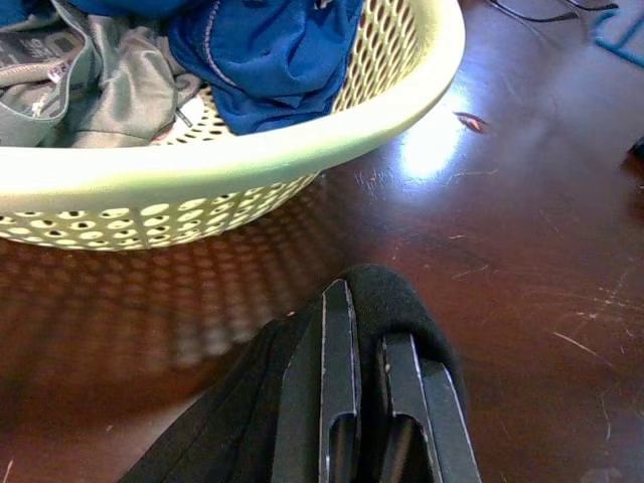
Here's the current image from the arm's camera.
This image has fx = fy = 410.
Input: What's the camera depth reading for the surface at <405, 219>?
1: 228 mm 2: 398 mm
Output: 1: 228 mm
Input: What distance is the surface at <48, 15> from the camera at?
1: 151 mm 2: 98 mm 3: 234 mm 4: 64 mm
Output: 3: 234 mm
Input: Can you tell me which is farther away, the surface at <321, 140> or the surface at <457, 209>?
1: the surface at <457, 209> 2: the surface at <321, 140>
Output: 1: the surface at <457, 209>
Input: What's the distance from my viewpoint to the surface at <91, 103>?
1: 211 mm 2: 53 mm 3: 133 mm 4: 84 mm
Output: 1: 211 mm
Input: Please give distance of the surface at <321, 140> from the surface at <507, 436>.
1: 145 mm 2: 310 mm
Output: 1: 145 mm
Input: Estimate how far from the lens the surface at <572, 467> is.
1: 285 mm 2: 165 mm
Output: 2: 165 mm
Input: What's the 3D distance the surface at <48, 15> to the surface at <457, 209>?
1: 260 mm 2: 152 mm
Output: 1: 260 mm
